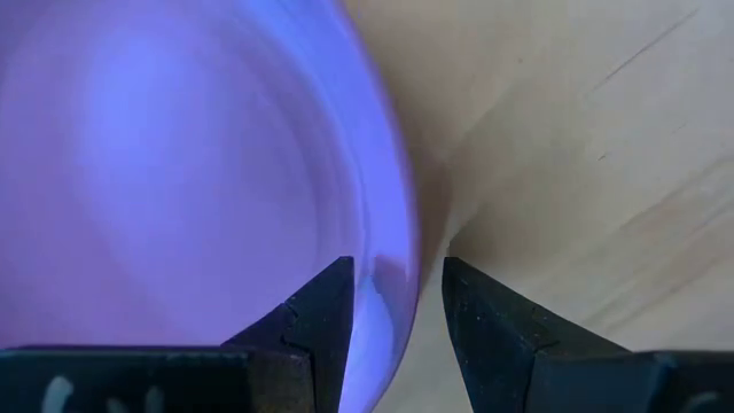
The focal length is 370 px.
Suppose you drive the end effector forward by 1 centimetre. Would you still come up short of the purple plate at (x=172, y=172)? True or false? true
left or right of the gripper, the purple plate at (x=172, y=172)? left
